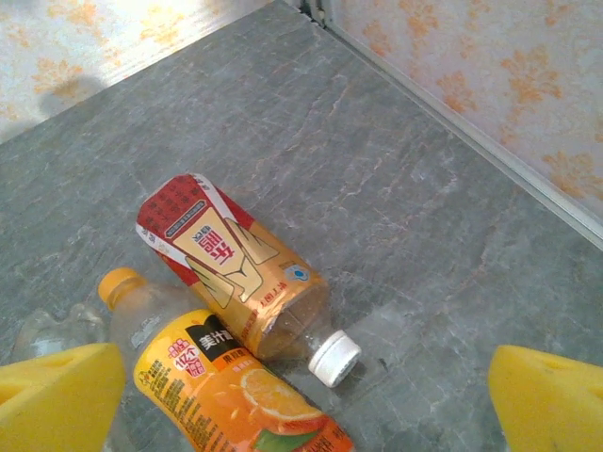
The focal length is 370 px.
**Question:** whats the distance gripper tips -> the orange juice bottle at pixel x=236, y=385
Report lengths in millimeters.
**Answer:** 123 millimetres

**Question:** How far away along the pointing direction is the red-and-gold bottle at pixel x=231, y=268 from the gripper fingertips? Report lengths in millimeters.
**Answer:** 123 millimetres

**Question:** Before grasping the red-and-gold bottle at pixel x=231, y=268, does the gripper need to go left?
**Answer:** Yes

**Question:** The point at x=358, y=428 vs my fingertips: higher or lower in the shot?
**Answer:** Lower

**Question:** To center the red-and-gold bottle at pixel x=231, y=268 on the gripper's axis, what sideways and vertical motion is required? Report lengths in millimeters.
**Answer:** Left 46 millimetres, then down 52 millimetres

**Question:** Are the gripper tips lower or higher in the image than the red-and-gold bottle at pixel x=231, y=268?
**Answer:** Lower

